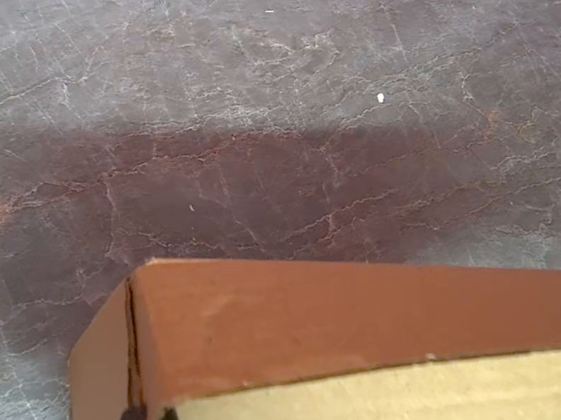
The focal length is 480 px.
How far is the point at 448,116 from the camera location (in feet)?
1.30

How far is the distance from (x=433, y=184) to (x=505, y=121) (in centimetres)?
9.8

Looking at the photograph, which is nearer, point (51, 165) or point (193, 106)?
point (51, 165)

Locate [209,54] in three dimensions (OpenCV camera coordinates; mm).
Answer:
(-48, -97, 313)

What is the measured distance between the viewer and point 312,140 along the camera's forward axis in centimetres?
33.0

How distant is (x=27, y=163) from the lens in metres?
0.23

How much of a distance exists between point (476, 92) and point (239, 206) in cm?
23.0

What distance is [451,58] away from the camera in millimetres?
420

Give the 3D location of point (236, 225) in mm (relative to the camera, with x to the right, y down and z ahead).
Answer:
(-27, 8, 284)

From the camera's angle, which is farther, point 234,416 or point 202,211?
point 202,211

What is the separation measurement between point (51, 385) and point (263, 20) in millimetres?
262

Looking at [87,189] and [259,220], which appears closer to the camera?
[87,189]

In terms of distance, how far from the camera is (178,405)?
0.297 ft

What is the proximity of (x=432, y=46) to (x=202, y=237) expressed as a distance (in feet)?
0.83

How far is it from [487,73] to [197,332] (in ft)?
1.30

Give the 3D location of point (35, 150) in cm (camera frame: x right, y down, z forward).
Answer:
(-13.4, -3.0, 23.8)

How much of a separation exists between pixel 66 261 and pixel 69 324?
0.03 m

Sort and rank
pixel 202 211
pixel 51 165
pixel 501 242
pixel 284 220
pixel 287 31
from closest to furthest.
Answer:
1. pixel 51 165
2. pixel 202 211
3. pixel 284 220
4. pixel 287 31
5. pixel 501 242

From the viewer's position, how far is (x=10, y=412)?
200mm

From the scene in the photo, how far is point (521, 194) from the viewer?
1.314 feet

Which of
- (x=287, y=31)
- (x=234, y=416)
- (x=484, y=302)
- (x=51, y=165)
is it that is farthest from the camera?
(x=287, y=31)

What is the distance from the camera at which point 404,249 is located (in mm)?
335

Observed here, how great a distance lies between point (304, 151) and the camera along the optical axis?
0.32m
